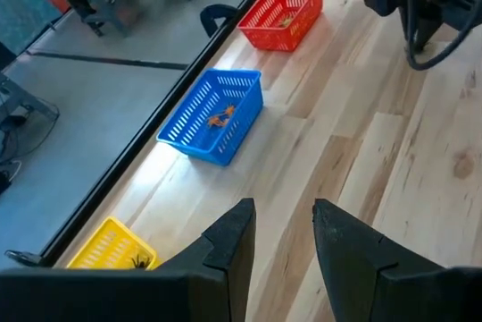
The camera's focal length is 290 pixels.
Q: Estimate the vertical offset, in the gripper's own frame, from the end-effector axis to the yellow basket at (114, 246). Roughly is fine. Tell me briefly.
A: Shift 7 inches down to line up.
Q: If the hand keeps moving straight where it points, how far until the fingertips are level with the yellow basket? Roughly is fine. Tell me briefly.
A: It's 9 inches.
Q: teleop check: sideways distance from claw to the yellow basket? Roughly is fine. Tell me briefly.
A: Estimate: 8 inches left.
